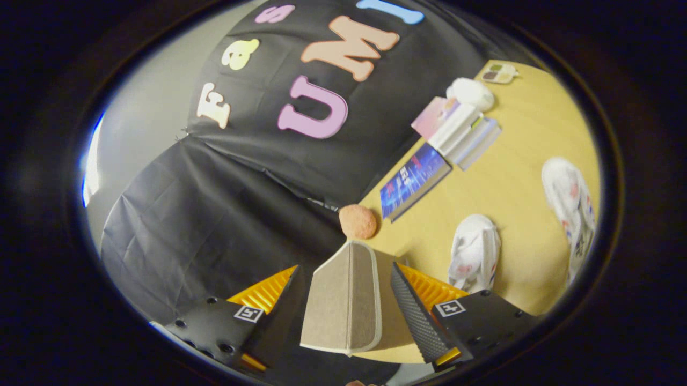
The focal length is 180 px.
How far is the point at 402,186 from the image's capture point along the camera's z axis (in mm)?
572

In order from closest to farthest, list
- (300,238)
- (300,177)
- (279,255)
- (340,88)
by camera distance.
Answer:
(340,88) → (279,255) → (300,238) → (300,177)

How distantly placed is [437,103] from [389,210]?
0.498 m

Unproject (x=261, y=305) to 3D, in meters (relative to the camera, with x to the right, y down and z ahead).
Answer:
(-0.050, 0.069, 0.074)

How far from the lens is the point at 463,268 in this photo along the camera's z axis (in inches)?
7.75

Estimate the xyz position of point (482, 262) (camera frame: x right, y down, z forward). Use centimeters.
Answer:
(18.6, 9.9, 17.6)

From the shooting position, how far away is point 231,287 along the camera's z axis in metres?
0.519

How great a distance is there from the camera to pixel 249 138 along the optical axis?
0.875 meters

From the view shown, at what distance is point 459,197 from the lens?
0.370 metres

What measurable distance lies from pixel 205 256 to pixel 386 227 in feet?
2.526

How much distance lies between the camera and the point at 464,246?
8.86 inches

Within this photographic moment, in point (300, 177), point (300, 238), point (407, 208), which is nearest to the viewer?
point (407, 208)

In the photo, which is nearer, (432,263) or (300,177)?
(432,263)

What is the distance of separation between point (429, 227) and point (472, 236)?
7.37 inches

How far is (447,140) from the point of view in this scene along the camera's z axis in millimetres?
367

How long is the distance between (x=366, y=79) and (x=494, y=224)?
2.459ft

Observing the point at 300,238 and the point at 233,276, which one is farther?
the point at 300,238

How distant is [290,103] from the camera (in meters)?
0.704

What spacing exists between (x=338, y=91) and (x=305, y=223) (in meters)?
0.781

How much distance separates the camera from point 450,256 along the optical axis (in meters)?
0.308

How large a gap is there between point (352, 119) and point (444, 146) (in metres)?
0.505

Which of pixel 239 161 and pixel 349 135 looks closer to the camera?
pixel 349 135

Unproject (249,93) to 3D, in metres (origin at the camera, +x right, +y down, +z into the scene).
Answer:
(-0.520, -0.649, 0.654)
